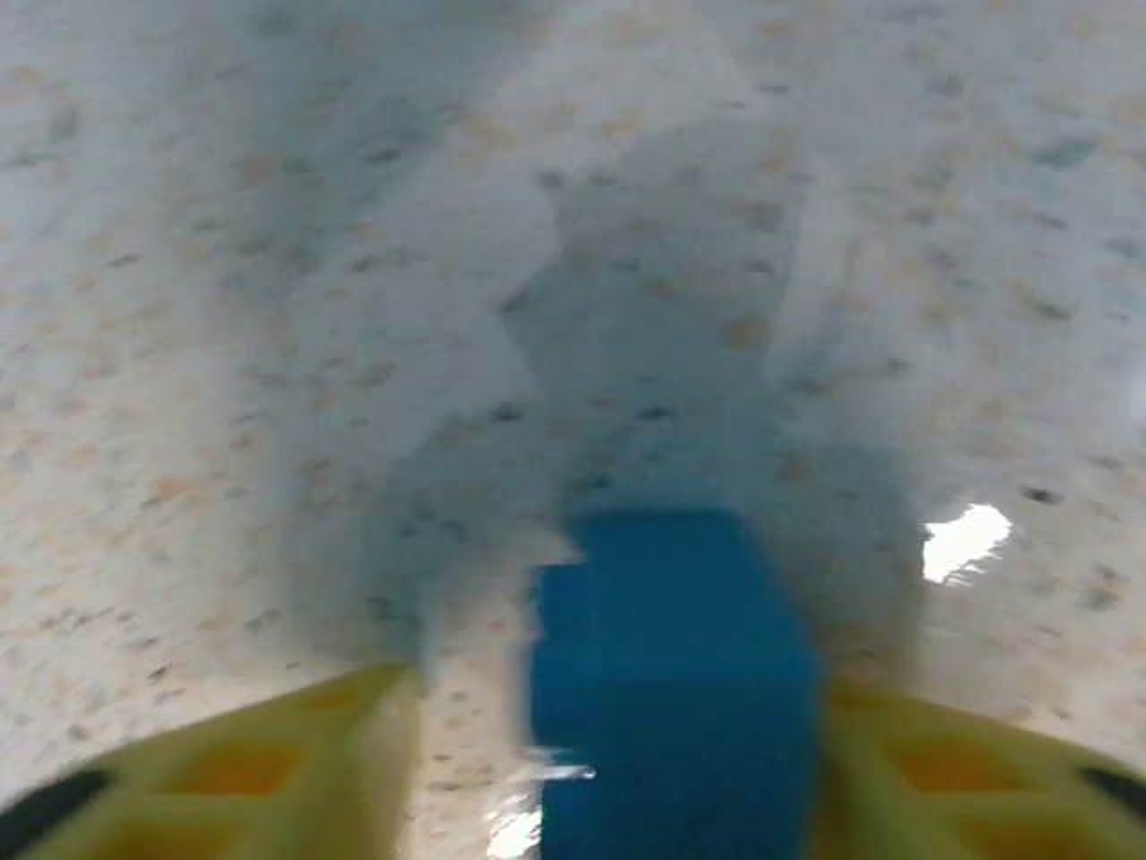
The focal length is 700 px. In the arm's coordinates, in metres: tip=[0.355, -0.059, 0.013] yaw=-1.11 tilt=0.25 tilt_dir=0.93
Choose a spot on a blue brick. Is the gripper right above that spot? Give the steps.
Blue brick: pixel (672, 681)
Spot straight below the gripper: (586, 697)
Gap right in the image ≈ 0.011 m
Gap up in the image ≈ 0.020 m
Image right, in the arm's axes = (cos(yaw), sin(yaw)) = (cos(-1.11), sin(-1.11)) = (0.445, -0.896)
Image up, in the arm's axes = (-sin(yaw), cos(yaw)) = (0.896, 0.445)
Move = gap right × image right + gap up × image up = 0.011 × (0.445, -0.896) + 0.020 × (0.896, 0.445) = (0.023, -0.001) m
Goal = tip + move = (0.355, -0.059) + (0.023, -0.001) = (0.378, -0.060) m
Length of the move = √(0.023² + (-0.001)²) = 0.023 m
Lined up (within 0.02 m)? 0.023 ≥ 0.02, so no
